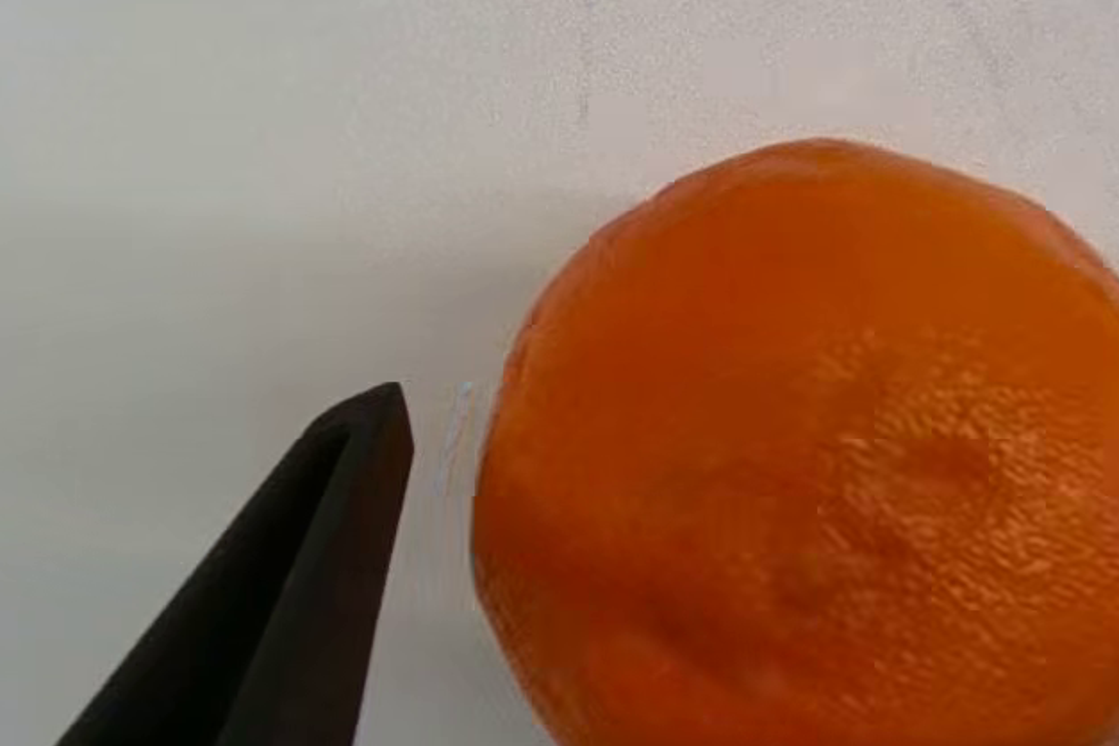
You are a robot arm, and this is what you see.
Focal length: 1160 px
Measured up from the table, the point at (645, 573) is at 2.8 in.
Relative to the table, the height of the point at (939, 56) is 0.0 in.
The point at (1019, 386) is 2.8 in above the table.
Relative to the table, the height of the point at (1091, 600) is 2.8 in.
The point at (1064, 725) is 2.8 in above the table.
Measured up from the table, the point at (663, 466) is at 2.8 in.
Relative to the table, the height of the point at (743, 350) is 2.8 in.
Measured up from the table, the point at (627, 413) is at 2.8 in.
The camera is 6.4 in above the table.
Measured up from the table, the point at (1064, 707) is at 2.8 in.
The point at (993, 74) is 0.0 in above the table.
